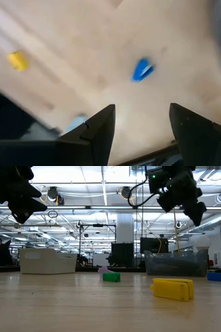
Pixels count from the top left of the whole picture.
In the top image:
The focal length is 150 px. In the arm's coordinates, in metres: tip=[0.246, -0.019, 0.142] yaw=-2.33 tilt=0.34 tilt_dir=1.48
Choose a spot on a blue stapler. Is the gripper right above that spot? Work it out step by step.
Blue stapler: pixel (141, 69)
Where the gripper would land: (160, 46)
Offset right in the image ≈ -0.025 m
Offset up in the image ≈ -0.035 m
Image right, in the arm's axes = (cos(yaw), sin(yaw)) = (cos(-2.33), sin(-2.33)) = (-0.688, -0.725)
Image up, in the arm's axes = (-sin(yaw), cos(yaw)) = (0.725, -0.688)
Move = offset right × image right + offset up × image up = -0.025 × (-0.688, -0.725) + (-0.035) × (0.725, -0.688) = (-0.008, 0.042) m
Goal = tip + move = (0.246, -0.019) + (-0.008, 0.042) = (0.238, 0.023) m
Length of the move = √((-0.008)² + 0.042²) = 0.043 m
Lined up (within 0.02 m)? 0.043 ≥ 0.02, so no
